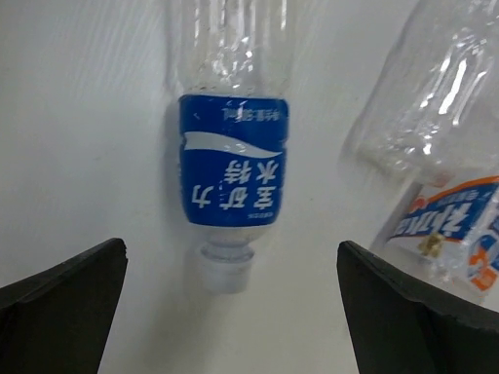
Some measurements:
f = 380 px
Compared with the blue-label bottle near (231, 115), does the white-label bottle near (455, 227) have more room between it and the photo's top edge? yes
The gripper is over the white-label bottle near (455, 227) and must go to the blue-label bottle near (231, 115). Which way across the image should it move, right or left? left
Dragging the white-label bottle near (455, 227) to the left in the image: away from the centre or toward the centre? toward the centre
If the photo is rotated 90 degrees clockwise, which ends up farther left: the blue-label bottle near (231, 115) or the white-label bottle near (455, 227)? the white-label bottle
